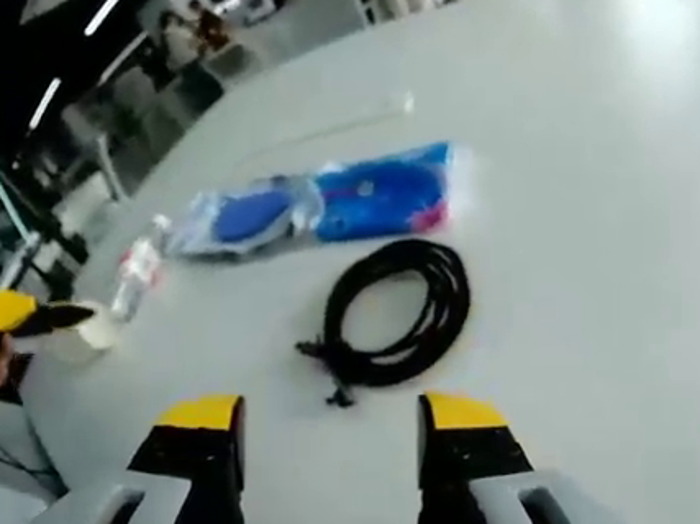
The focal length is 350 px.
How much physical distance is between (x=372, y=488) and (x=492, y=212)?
8.41 inches

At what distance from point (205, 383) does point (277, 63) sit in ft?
3.728

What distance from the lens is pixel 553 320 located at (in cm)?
18.5

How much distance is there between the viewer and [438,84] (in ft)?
1.407

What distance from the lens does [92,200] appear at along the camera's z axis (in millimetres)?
1656

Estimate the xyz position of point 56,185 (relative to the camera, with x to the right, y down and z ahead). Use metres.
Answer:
(-3.766, -0.935, 3.219)

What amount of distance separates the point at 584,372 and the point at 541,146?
0.211 metres

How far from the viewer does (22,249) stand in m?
0.502

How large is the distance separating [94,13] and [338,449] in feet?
15.878

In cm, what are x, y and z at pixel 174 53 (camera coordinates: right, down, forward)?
(-182.3, -220.5, 284.3)

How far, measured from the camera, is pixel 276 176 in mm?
431

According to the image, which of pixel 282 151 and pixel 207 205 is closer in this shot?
pixel 207 205

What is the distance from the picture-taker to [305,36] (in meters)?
0.976

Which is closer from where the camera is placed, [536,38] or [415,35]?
[536,38]

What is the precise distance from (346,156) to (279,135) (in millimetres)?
199

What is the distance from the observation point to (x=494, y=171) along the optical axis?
0.933 feet

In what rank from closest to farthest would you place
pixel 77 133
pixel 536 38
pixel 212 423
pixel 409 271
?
pixel 212 423
pixel 409 271
pixel 536 38
pixel 77 133

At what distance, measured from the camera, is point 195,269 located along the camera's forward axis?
392mm

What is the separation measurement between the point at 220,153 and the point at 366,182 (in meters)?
0.439

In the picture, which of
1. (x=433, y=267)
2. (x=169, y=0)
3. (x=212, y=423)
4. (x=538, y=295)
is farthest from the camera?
(x=169, y=0)

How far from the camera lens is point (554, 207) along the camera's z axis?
23.2 centimetres

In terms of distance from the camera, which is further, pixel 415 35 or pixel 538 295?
pixel 415 35

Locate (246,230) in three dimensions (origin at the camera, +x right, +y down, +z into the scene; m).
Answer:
(-0.114, -0.035, 0.372)
